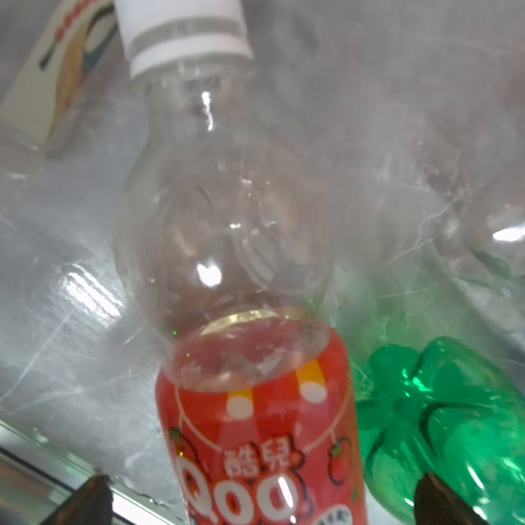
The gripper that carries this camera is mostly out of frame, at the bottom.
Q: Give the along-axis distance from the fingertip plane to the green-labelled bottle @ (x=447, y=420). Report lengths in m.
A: 0.022 meters
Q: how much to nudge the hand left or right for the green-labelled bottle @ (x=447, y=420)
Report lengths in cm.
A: right 6.0 centimeters
